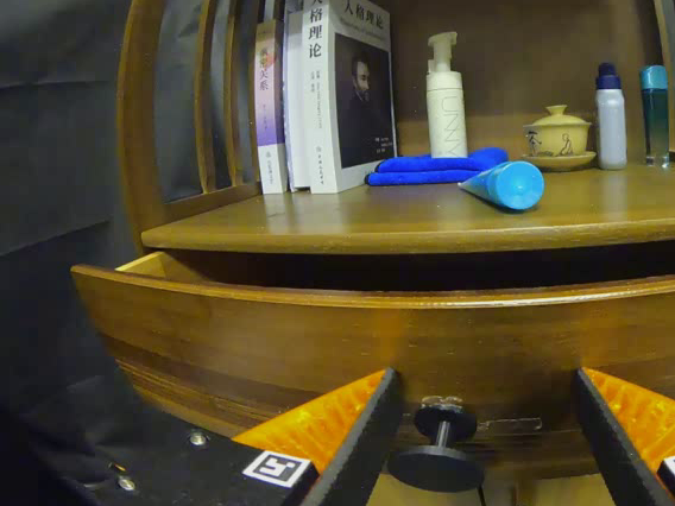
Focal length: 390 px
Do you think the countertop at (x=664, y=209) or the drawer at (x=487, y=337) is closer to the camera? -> the drawer
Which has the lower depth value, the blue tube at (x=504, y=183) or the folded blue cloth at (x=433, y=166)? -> the blue tube
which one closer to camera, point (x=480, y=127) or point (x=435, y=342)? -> point (x=435, y=342)
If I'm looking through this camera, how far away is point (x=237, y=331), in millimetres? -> 175 mm
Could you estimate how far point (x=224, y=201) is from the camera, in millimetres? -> 414 mm
